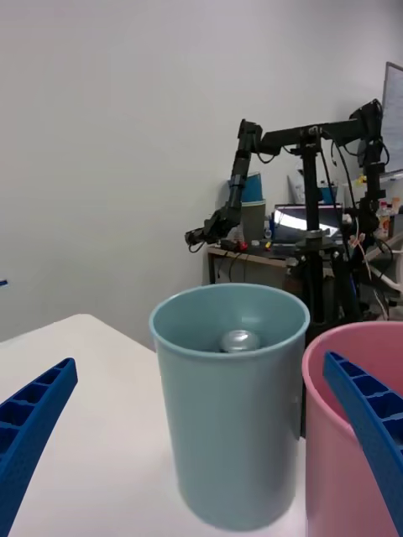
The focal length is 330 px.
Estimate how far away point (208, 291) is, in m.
0.416
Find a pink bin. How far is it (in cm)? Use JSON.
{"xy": [344, 436], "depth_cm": 19.3}
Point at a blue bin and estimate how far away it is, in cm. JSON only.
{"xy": [227, 419], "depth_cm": 29.6}
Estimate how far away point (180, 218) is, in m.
1.769
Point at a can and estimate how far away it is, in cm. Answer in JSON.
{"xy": [240, 340], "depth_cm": 40.4}
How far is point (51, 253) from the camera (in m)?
1.329
